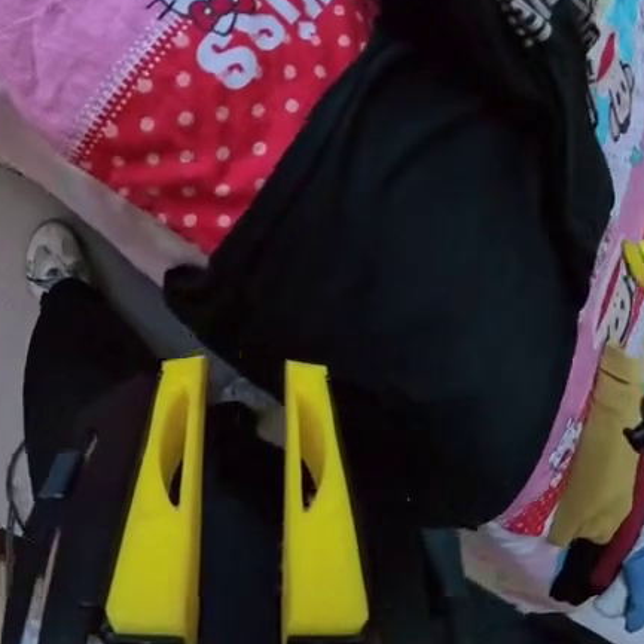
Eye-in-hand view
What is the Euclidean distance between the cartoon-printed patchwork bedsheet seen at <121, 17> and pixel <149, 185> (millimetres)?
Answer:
109 millimetres.
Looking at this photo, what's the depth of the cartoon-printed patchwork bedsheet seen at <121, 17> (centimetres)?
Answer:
19.1 centimetres.
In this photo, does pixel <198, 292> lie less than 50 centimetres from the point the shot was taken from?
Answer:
Yes.
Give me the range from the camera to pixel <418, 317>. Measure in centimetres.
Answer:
31.2 centimetres.
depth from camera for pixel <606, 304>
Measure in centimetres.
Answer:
61.1 centimetres.
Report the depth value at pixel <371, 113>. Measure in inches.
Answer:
10.5 inches.
